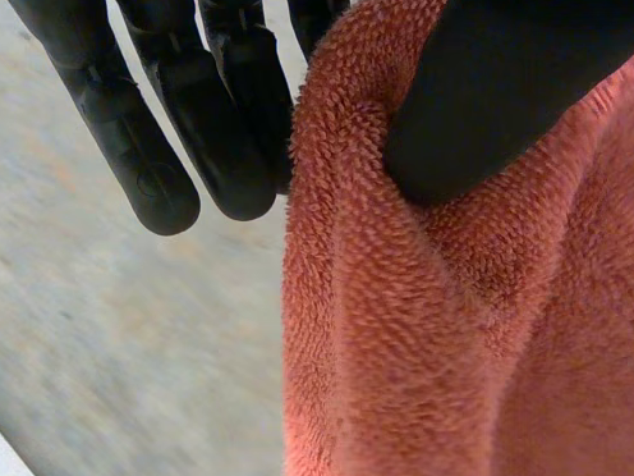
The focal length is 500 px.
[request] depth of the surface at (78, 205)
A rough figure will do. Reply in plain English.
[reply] Seen from the camera, the surface at (78, 205) lies at a depth of 53 cm.
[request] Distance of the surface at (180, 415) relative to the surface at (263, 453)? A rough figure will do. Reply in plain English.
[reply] The 3D distance between the surface at (263, 453) and the surface at (180, 415) comes to 9 cm.
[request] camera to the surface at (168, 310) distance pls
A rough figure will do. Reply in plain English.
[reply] In this image, the depth of the surface at (168, 310) is roughly 52 cm.
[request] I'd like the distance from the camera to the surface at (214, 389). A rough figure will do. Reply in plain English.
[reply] The surface at (214, 389) has a depth from the camera of 51 cm.
